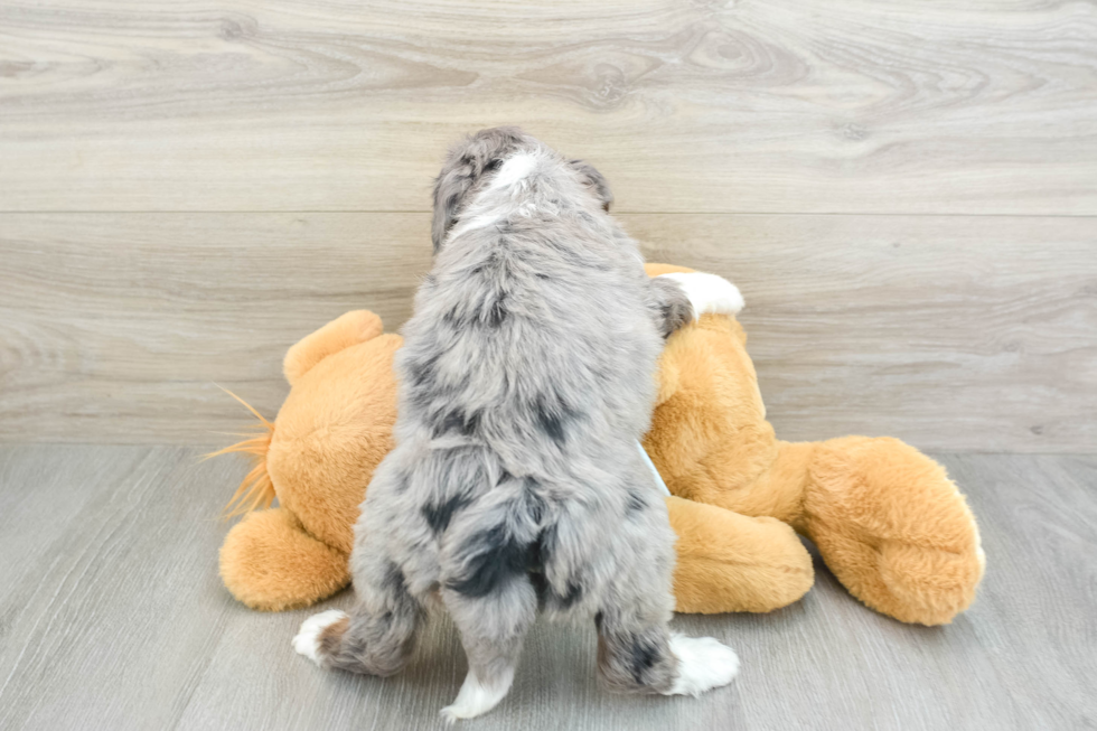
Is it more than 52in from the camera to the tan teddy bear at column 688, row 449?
no
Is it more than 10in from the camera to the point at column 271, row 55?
yes
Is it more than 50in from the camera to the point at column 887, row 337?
no
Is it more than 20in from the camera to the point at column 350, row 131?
yes
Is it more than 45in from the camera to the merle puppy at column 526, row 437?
no
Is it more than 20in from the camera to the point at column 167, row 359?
yes
